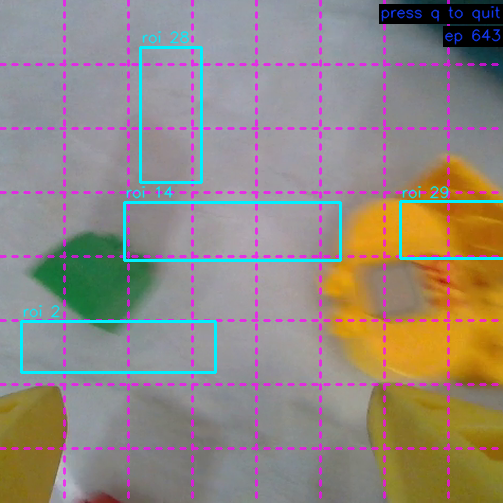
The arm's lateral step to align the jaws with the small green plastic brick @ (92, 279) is 0.045 meters left.
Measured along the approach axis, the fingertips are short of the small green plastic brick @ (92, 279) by 0.066 meters.
